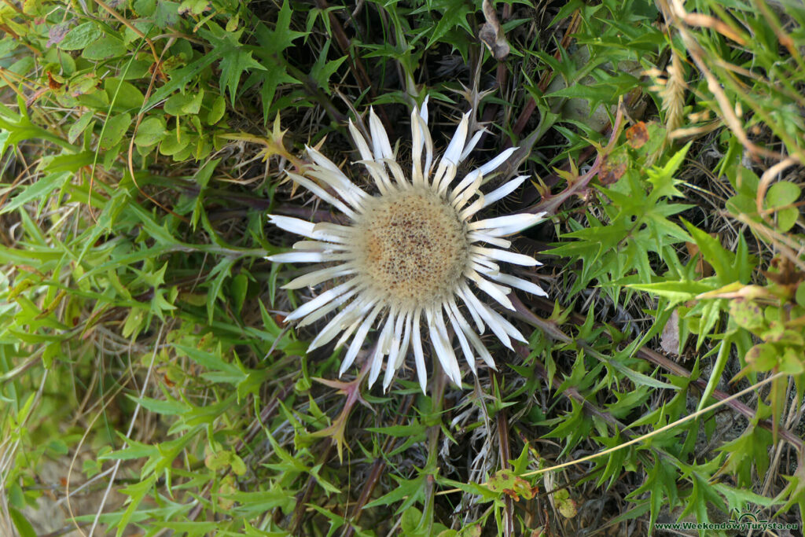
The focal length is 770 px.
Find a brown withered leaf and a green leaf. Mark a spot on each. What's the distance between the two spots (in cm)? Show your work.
Brown withered leaf: at (670, 335), depth ≈ 26.3 cm
Green leaf: at (674, 289), depth ≈ 21.5 cm
Offset in the image plane ≈ 2.3 cm
Depth offset = 26.3 - 21.5 = 4.8 cm
Total distance = √(offset in the image plane² + depth offset²) = √(2.3² + 4.8²) = 5.3 cm
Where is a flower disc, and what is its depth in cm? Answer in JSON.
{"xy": [410, 247], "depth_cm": 27.5}
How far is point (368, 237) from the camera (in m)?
0.284
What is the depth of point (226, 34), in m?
0.252
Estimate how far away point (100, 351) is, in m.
0.356
